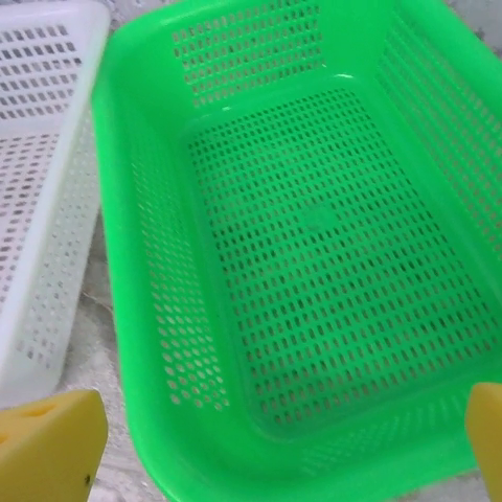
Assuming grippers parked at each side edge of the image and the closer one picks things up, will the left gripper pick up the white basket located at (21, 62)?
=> yes
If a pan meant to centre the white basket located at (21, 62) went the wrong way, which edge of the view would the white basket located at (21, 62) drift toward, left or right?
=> left
